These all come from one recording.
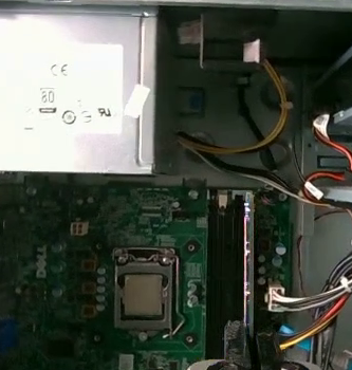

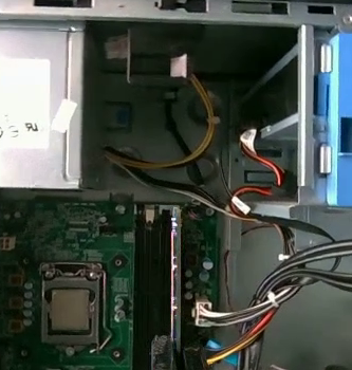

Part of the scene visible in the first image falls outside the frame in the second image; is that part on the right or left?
left
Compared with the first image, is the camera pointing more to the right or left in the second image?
right
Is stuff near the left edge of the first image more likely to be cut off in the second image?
yes
